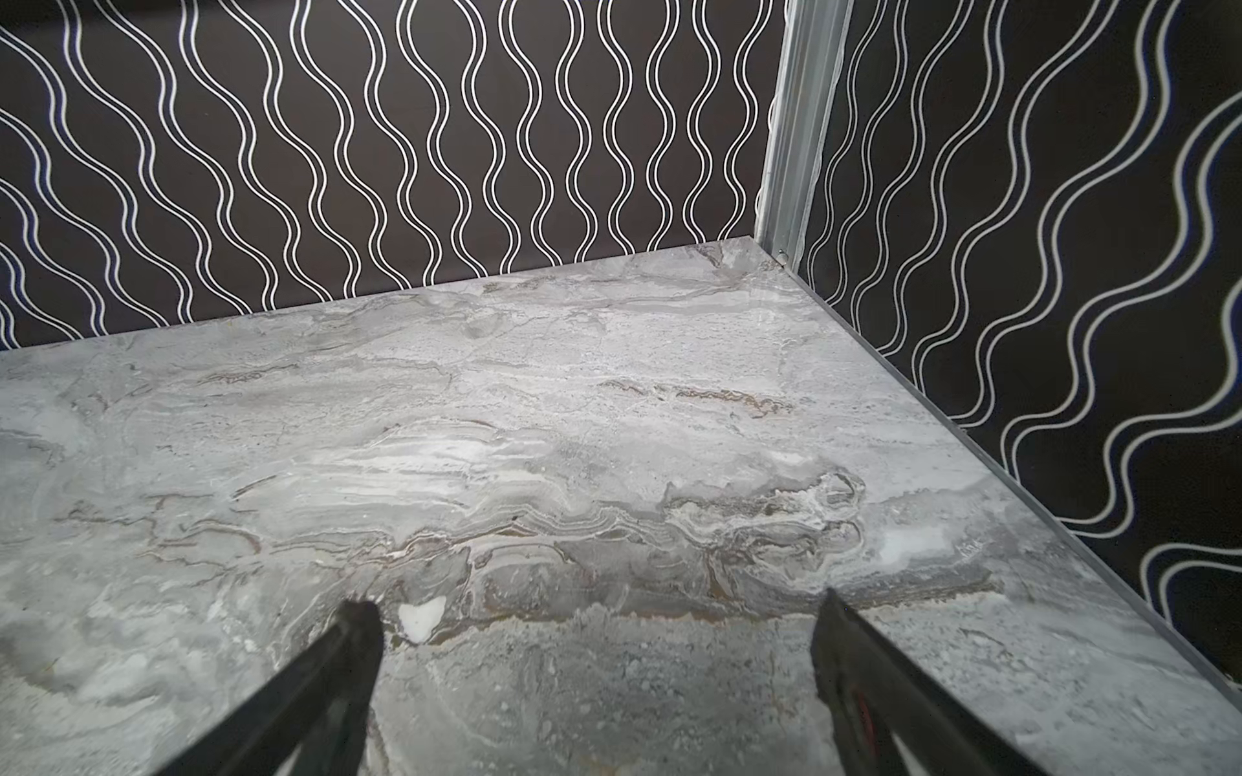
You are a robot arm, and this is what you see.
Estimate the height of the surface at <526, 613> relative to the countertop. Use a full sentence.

The surface at <526, 613> is 0.0 cm above the countertop.

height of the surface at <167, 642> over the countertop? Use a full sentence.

Measured up from the countertop, the surface at <167, 642> is at 0.0 cm.

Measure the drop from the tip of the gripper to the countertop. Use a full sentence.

The tool tip's height over the countertop is 9.6 cm.

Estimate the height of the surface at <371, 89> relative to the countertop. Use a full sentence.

Relative to the countertop, the height of the surface at <371, 89> is 15.2 cm.

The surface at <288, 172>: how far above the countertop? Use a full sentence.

Relative to the countertop, the height of the surface at <288, 172> is 10.1 cm.

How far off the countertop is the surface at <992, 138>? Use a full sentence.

Measured up from the countertop, the surface at <992, 138> is at 11.8 cm.

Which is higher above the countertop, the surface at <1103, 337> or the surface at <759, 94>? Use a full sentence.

The one that's higher is the surface at <759, 94>.

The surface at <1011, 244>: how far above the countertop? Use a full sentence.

The surface at <1011, 244> is 7.1 cm above the countertop.

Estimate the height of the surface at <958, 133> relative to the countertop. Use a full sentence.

Measured up from the countertop, the surface at <958, 133> is at 11.5 cm.

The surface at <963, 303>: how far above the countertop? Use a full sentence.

Measured up from the countertop, the surface at <963, 303> is at 2.7 cm.

